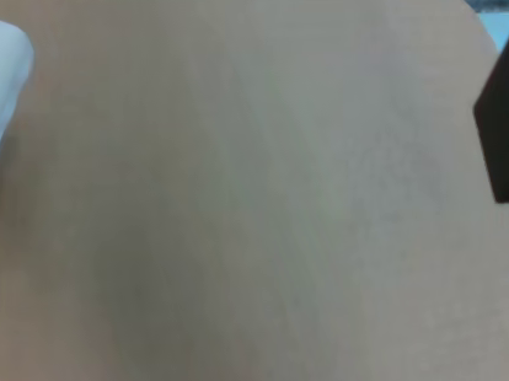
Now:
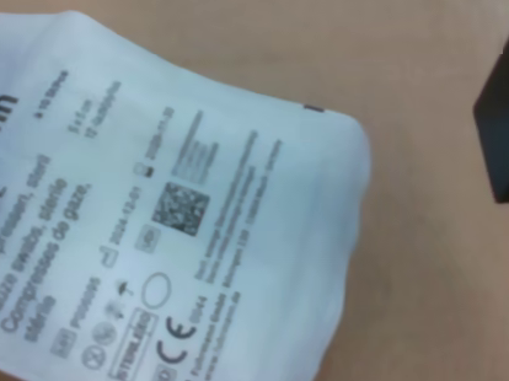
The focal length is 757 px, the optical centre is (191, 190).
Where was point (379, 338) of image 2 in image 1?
[44, 193]
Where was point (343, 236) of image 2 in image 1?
[0, 115]
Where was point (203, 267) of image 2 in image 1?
out of view
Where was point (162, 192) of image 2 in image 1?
out of view
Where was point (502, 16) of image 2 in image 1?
out of view
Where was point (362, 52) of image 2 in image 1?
out of view
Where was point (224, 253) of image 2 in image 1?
out of view
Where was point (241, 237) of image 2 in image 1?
out of view
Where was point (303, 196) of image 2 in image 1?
out of view
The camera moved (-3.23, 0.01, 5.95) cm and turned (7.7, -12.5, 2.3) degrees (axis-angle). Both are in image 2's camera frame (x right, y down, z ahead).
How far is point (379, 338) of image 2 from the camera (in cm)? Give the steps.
In image 1: (44, 193)
Lens distortion: small
With the camera's turn undone = (44, 193) rotated by (-7.7, 12.5, -2.3) degrees = (213, 297)
Shift in x = 213 - 379 = -166 px
Pixels from centre = 213 - 191 = 22 px
Depth = (focal length * move right - pixels from centre * move ahead) / shift = (757 * (-3.23) - 22 * 5.95) / (-166) = (-2445.11 - 130.9) / (-166) = -2576.01 / (-166) = 15.5 cm
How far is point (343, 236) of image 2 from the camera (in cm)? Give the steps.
In image 1: (0, 115)
Lens distortion: small
With the camera's turn undone = (0, 115) rotated by (-7.7, 12.5, -2.3) degrees = (169, 222)
Shift in x = 169 - 343 = -174 px
Pixels from centre = 169 - 191 = -22 px
Depth = (focal length * move right - pixels from centre * move ahead) / shift = (757 * (-3.23) - (-22) * 5.95) / (-174) = (-2445.11 - (-130.9)) / (-174) = -2314.21 / (-174) = 13.3 cm
